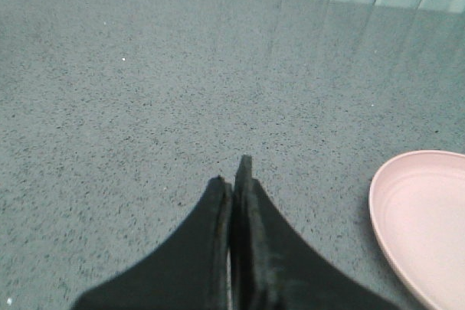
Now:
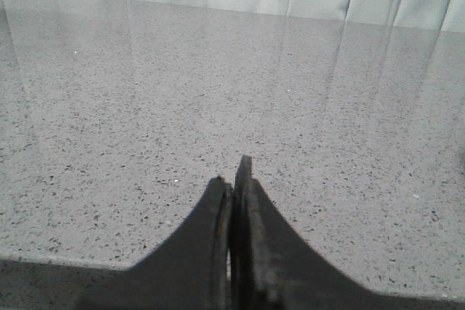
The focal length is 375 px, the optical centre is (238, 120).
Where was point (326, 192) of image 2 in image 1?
hidden
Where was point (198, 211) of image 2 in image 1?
on the gripper
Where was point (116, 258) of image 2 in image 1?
out of view
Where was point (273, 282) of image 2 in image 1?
on the gripper
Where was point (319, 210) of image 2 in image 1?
hidden
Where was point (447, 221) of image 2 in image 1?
hidden
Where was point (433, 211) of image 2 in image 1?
hidden
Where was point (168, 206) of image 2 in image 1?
hidden
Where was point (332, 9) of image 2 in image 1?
out of view
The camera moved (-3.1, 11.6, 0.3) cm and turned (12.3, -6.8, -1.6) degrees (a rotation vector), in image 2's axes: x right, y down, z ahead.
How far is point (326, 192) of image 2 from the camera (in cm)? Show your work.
Same point in image 1: hidden, so can't triangulate
Depth ≈ 24.4 cm
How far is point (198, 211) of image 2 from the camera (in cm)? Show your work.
Same point in image 1: it moves with the camera, so can't triangulate
Depth ≈ 9.6 cm
